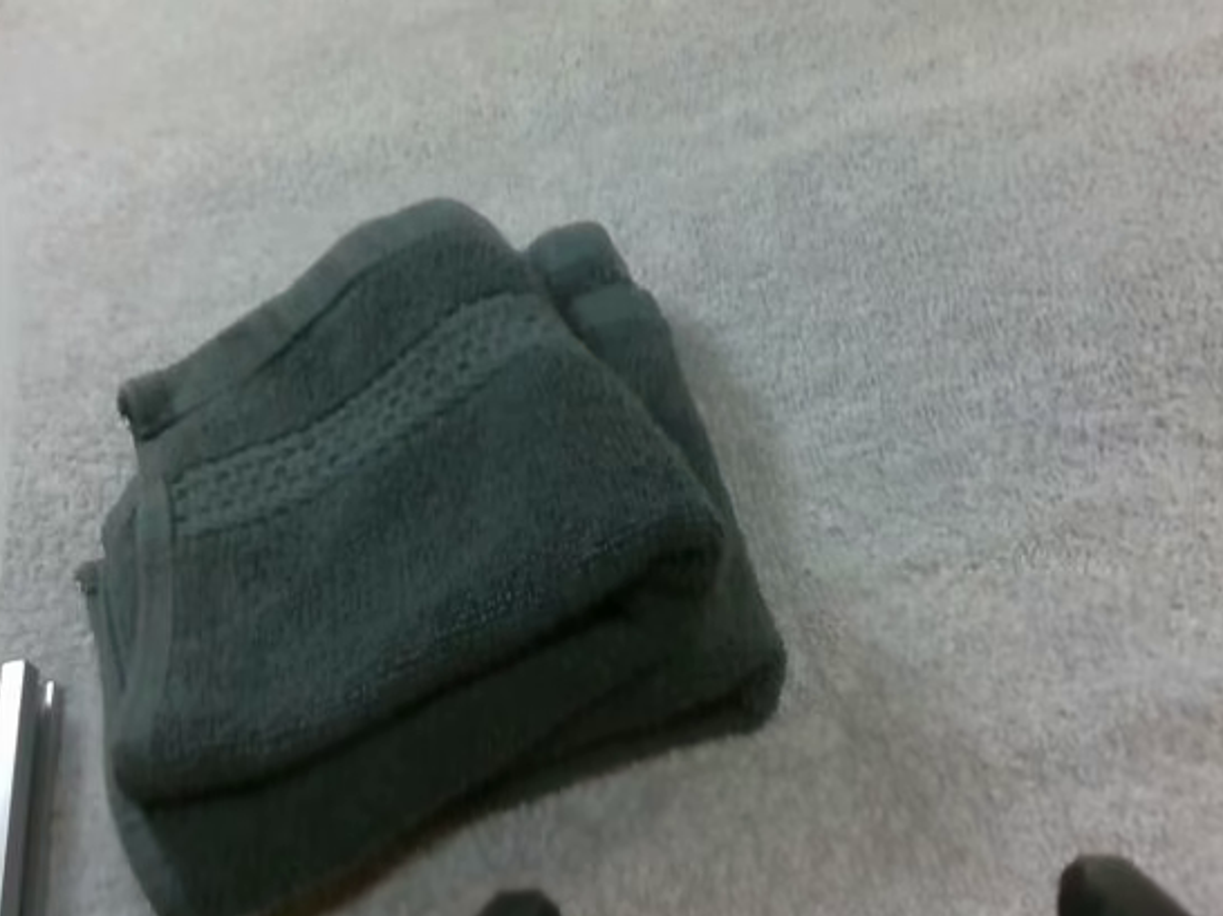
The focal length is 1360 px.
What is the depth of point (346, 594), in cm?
31.5
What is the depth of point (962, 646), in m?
0.33
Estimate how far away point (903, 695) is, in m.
0.33
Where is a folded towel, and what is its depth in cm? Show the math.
Position in the image: (413, 538)
Edge pixels: (100, 651), (698, 416)
Size in the image = √((698 − 100)² + (651 − 416)²) = 643 px
Physical size ≈ 16.1 cm
Distance from the camera = focal length × physical size / size in the image = 1360 × 16.1 / 643 = 34.1 cm
